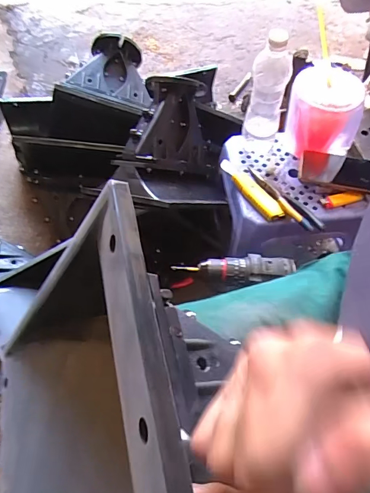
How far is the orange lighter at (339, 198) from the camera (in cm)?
67.2
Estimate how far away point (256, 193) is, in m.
0.664
